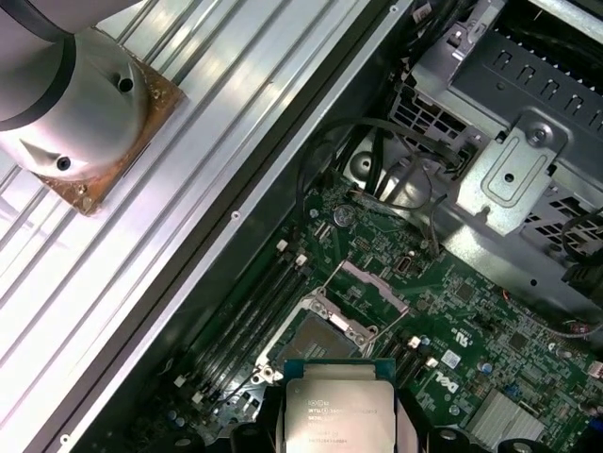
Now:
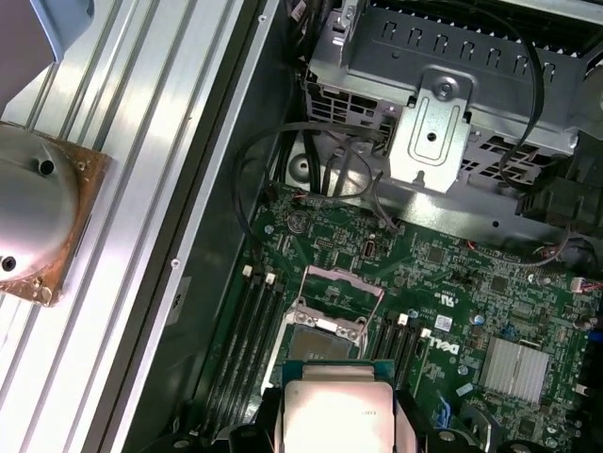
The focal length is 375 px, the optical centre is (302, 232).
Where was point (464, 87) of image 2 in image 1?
[558, 139]
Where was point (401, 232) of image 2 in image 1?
[440, 259]
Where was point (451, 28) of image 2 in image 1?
[565, 77]
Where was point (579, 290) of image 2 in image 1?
[597, 375]
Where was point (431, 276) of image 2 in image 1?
[454, 311]
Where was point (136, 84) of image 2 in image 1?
[232, 32]
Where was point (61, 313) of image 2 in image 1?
[94, 225]
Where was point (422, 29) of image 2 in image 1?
[536, 69]
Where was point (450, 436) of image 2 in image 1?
on the gripper
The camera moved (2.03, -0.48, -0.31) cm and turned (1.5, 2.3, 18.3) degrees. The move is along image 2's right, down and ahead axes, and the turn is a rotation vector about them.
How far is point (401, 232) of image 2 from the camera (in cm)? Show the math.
In image 1: (440, 259)
Lens distortion: small
With the camera's turn undone = (440, 259) rotated by (-1.5, -2.3, -18.3) degrees = (426, 226)
Disparity in x = 426 - 401 = 25 px
Pixels from centre = 426 - 302 = 124 px
Depth = (focal length × move right - pixels from centre × move ahead) / disparity = (375 × 2.03 - 124 × (-0.31)) / 25 = (761.25 - (-38.44)) / 25 = 799.69 / 25 = 32.0 cm
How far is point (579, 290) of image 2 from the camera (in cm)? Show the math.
In image 1: (597, 375)
Lens distortion: small
With the camera's turn undone = (597, 375) rotated by (-1.5, -2.3, -18.3) degrees = (606, 286)
Disparity in x = 606 - 579 = 27 px
Pixels from centre = 606 - 302 = 304 px
Depth = (focal length × move right - pixels from centre × move ahead) / disparity = (375 × 2.03 - 304 × (-0.31)) / 27 = (761.25 - (-94.24)) / 27 = 855.49 / 27 = 31.7 cm
